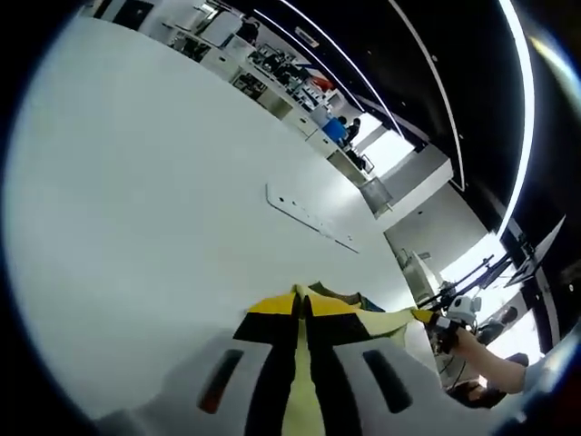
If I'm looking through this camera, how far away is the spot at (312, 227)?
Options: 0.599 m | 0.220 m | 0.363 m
0.363 m
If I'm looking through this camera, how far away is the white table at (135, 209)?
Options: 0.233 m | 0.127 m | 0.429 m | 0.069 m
0.127 m
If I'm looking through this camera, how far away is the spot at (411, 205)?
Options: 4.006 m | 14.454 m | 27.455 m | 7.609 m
4.006 m
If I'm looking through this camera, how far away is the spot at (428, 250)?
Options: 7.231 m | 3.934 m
3.934 m
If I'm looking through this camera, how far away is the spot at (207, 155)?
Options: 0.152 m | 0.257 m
0.257 m
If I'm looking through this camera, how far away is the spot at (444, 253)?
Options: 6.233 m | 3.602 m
3.602 m
